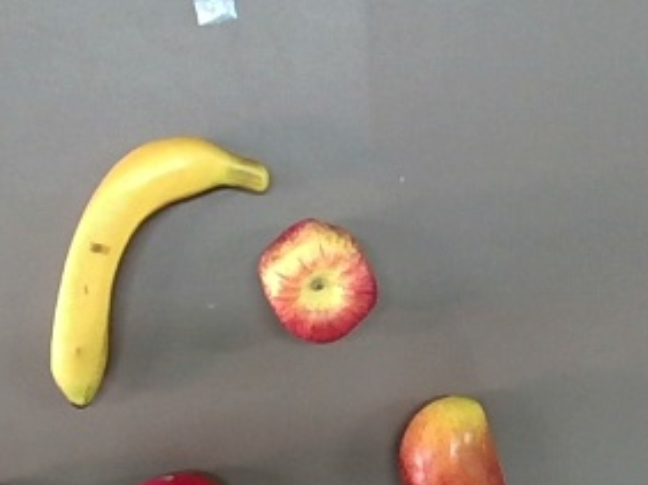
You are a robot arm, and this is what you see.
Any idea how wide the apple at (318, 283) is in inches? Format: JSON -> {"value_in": 2.4}
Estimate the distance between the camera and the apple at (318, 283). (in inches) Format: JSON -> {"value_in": 20.2}
